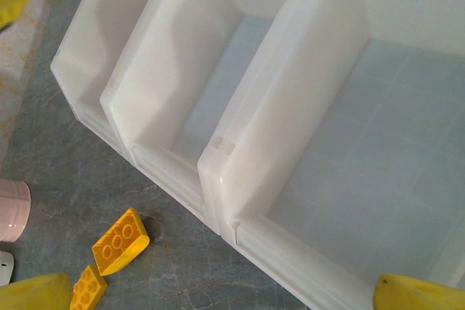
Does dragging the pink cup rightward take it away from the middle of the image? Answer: no
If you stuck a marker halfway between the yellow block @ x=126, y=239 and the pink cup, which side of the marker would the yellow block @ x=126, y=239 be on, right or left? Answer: right
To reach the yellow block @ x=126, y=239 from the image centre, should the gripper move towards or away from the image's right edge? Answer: away from
